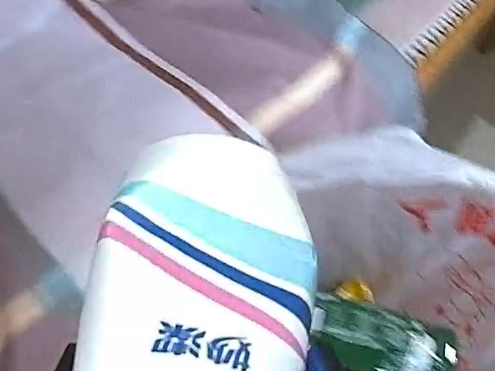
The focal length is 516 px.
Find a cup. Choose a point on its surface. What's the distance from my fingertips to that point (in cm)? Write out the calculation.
Where the fingertips would meet: at (196, 361), depth: about 13.1 cm
Cup: at (197, 326), depth: about 9.8 cm
Ahead = object depth - fingertip depth = 9.8 - 13.1 = -3.3 cm
Right of the fingertips: about 0.0 cm
Down from the fingertips: about -1.6 cm
Straight-line distance = sqrt(ahead^2 + right^2 + down^2) = sqrt((-3.3)^2 + 0.0^2 + (-1.6)^2) = 3.7 cm
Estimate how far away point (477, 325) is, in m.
0.300
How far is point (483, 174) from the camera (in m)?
0.258
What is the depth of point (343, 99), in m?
0.379
